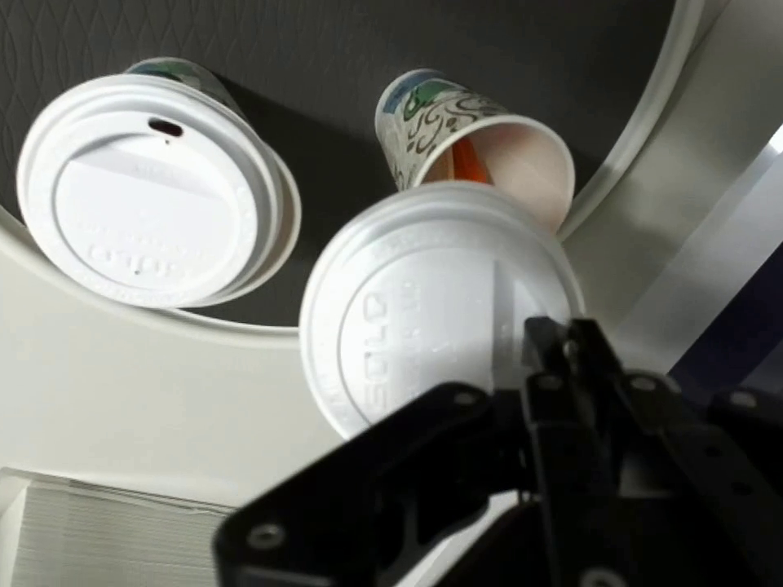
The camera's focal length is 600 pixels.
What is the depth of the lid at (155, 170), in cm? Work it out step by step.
Physical size ≈ 8.4 cm
Edges: (116, 298), (182, 85)
Apparent size = √((182 − 116)² + (298 − 85)²) = 223 px
Depth = focal length × physical size ÷ apparent size = 600 × 8.4 ÷ 223 = 22.6 cm
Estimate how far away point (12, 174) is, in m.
0.309
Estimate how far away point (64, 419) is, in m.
0.429
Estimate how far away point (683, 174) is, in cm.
42.8
